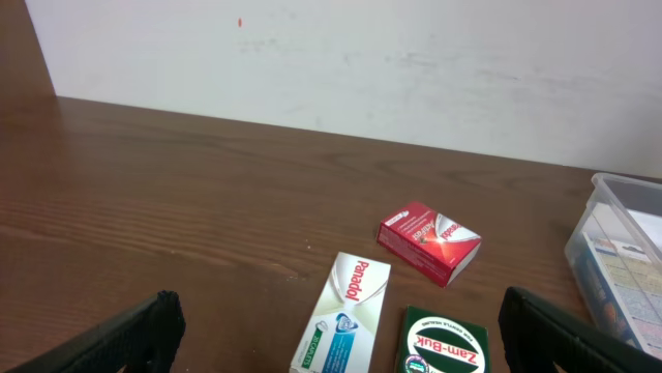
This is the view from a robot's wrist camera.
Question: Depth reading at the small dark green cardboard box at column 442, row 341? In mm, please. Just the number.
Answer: 250

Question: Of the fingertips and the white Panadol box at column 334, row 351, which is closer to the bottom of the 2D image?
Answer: the white Panadol box at column 334, row 351

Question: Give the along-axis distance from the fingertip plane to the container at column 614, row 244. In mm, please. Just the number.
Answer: 178

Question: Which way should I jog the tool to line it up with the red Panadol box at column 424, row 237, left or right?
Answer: right

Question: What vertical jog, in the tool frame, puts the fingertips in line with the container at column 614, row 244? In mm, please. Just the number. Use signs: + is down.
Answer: 106

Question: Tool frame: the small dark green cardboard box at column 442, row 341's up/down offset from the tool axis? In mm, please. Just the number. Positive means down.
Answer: 141

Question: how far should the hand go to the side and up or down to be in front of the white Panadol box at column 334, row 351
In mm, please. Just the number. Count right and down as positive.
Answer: [1, 131]

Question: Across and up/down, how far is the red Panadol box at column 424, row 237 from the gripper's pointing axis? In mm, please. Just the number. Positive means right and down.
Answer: [93, 124]

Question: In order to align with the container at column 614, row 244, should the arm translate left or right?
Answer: right

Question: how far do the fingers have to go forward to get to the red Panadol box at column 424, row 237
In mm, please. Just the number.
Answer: 215

